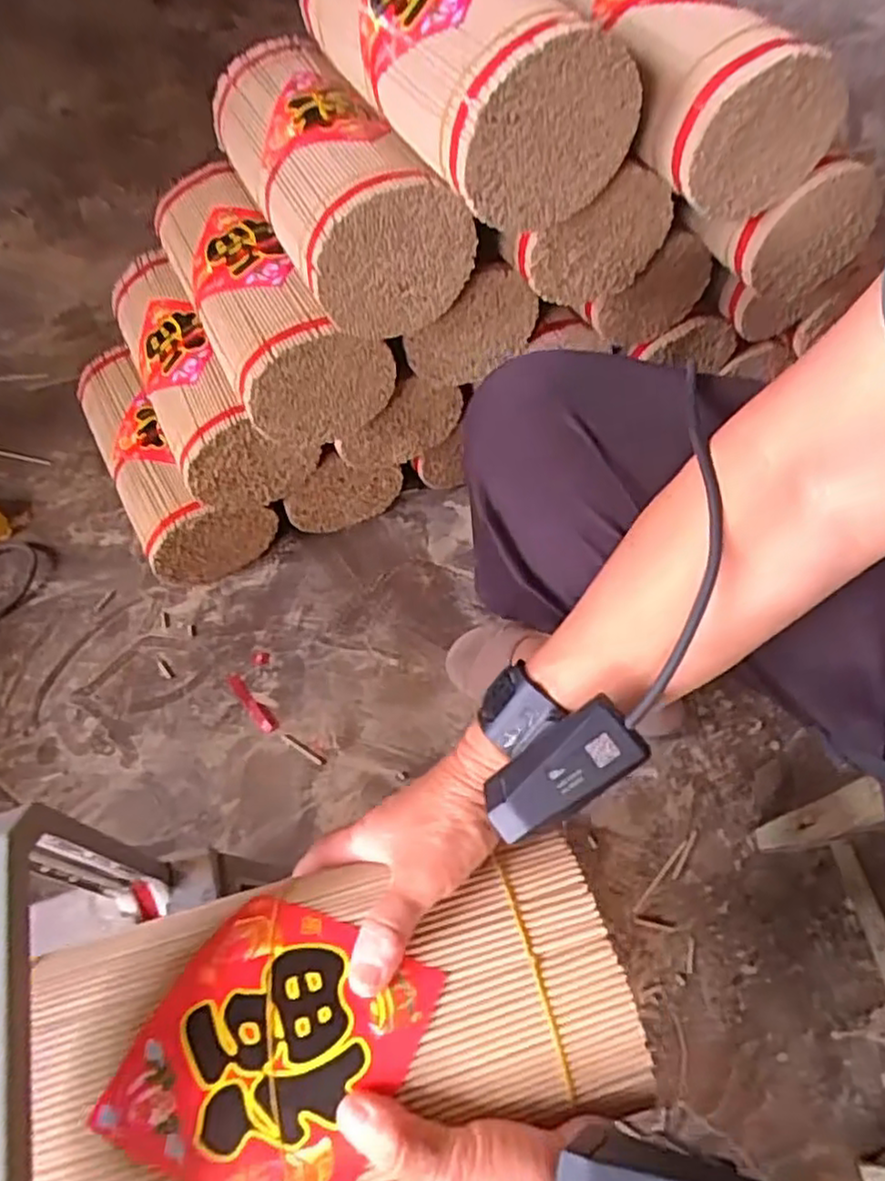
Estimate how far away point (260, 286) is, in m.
0.643
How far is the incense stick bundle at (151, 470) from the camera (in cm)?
86.2
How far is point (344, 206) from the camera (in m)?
0.572
